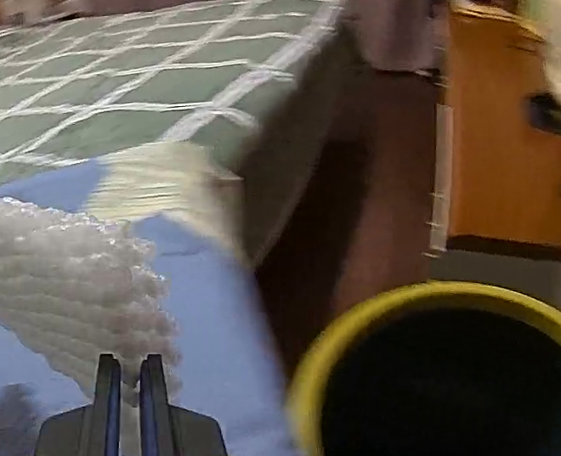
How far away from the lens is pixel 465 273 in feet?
2.181

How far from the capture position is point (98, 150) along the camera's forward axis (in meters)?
0.957

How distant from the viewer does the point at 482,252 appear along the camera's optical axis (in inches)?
25.40

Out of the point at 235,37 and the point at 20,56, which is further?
the point at 20,56

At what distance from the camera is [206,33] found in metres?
1.686

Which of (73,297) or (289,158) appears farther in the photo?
(289,158)

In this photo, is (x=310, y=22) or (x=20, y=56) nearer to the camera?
(x=310, y=22)

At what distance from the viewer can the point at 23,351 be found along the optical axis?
0.288m

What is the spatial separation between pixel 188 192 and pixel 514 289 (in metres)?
0.471

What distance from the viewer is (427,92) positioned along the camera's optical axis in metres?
2.696

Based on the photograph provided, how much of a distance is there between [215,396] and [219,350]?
33mm

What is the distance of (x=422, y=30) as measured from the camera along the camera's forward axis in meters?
2.649

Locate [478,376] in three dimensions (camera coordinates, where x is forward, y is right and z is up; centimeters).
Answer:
(39.3, 16.7, -11.5)

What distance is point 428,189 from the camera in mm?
1985

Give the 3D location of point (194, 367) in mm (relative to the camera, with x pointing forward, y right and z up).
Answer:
(278, -46, -77)

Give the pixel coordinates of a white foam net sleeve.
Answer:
(46, 283)

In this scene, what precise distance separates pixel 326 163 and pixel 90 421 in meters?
2.184

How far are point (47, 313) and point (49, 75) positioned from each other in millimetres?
1736
